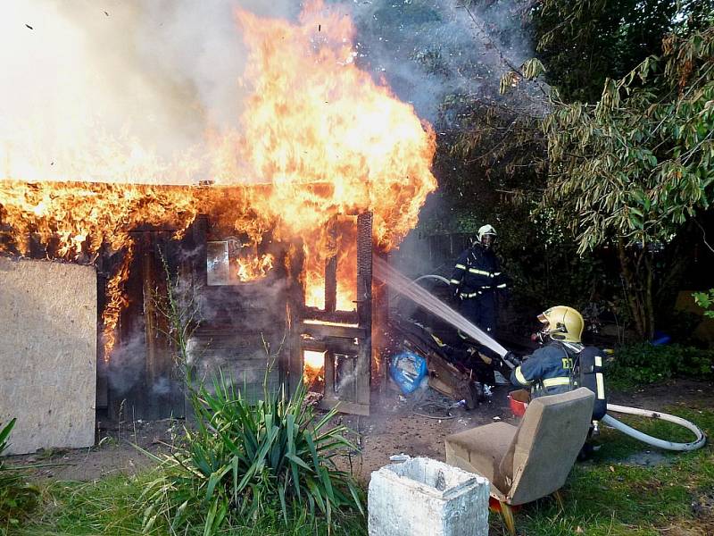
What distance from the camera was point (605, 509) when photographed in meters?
4.24

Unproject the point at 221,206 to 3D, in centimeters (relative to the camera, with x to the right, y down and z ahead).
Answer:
(-170, -77, 643)

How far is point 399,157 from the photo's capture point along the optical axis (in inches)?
276

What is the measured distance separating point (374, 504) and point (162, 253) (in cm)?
423

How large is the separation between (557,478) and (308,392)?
11.8 ft

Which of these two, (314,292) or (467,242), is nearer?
(314,292)

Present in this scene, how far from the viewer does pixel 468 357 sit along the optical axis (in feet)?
24.6

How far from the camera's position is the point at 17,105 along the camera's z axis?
25.1 feet

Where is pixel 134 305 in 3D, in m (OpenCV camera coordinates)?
(-2.72, 0.46, 6.23)

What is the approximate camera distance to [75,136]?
7254 millimetres

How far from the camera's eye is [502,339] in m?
10.4

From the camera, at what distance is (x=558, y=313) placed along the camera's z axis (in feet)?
16.5

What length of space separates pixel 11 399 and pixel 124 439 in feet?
4.00

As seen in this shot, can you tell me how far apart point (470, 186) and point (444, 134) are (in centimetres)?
129

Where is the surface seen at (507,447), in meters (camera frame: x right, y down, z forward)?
(1.22, 1.46, 4.16)

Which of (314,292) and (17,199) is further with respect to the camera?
(314,292)

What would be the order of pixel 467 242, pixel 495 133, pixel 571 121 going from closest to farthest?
pixel 571 121 → pixel 495 133 → pixel 467 242

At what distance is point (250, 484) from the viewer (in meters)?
3.58

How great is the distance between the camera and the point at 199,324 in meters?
6.42

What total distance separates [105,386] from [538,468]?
498cm

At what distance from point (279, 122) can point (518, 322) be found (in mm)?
7024

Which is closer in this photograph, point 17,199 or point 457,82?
point 17,199

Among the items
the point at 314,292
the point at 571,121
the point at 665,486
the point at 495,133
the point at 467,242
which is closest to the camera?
the point at 665,486
